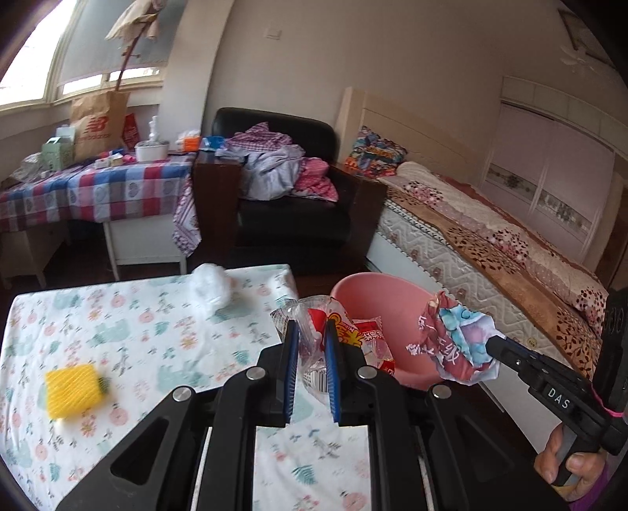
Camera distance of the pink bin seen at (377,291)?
It's 424 mm away.
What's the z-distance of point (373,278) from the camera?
Roughly 414 mm from the viewpoint.
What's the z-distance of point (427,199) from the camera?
1198 mm.
